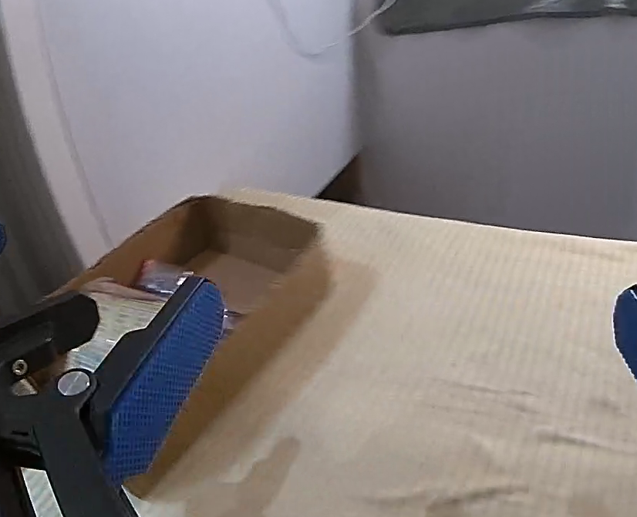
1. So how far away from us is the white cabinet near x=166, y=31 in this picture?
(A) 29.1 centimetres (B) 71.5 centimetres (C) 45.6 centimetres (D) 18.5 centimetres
(C) 45.6 centimetres
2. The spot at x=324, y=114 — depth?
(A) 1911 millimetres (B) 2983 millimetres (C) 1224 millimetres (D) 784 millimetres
(D) 784 millimetres
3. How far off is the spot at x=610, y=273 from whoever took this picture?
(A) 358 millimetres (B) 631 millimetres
(A) 358 millimetres
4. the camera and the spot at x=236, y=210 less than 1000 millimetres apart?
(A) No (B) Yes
(B) Yes
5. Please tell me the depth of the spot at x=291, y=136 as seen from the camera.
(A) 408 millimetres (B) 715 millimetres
(B) 715 millimetres
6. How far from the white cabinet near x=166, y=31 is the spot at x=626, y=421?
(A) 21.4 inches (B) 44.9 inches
(A) 21.4 inches
